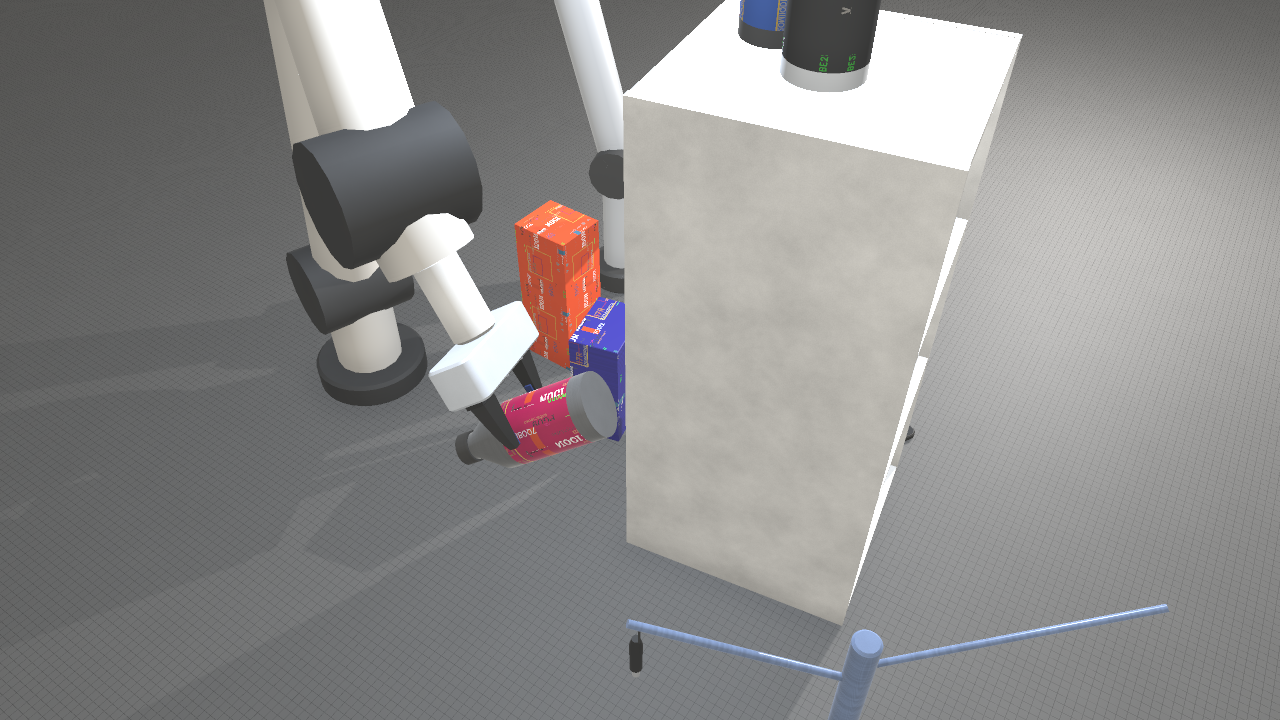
Estimate the distance that separates the plug at <635, 656> and the bottle at <546, 422>. 9.1 inches
The spot at pixel <426, 216> or the box at <557, 274>: which one is farther away from the camera? The box at <557, 274>
Length of the straight line joining the box at <557, 274> and the spot at pixel <1030, 519>? 24.8 inches
How far off is the spot at pixel <1030, 519> from whoever took this picture? 41.7 inches
How far does the camera sit from the plug at <635, 656>? 25.0 inches
Which is farther from the spot the photo was taken from, the spot at pixel <561, 360> or the spot at pixel <647, 328>? The spot at pixel <561, 360>
I want the one farther from the camera, the bottle at <546, 422> or the spot at pixel <747, 568>. The spot at pixel <747, 568>
